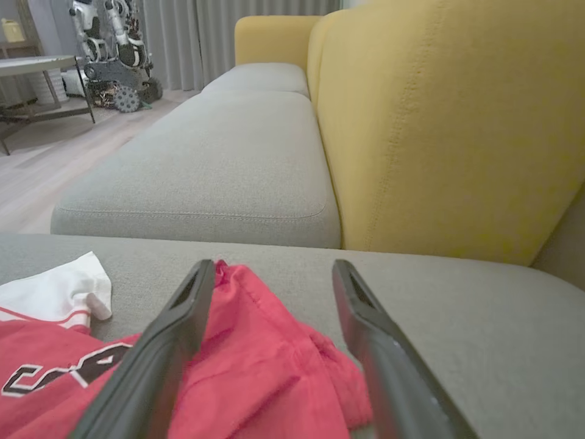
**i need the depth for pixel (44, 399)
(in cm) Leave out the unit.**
15.9

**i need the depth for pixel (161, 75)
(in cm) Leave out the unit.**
333.8

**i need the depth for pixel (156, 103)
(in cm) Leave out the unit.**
285.2

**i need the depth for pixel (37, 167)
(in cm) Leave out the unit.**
150.7

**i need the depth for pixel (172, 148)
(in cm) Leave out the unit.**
70.1

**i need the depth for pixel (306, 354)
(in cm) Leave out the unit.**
21.0

